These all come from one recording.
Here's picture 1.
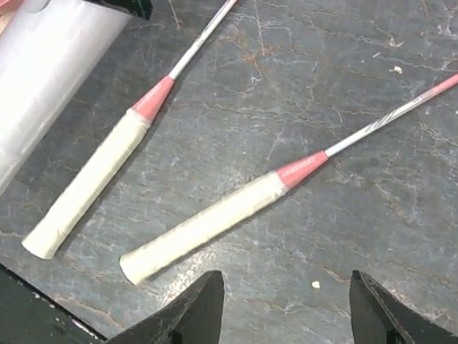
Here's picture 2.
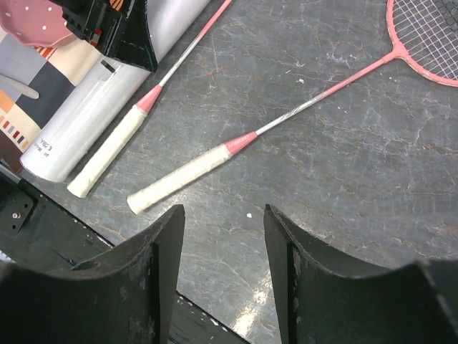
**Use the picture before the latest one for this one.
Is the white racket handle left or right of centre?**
left

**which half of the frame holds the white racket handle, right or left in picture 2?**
left

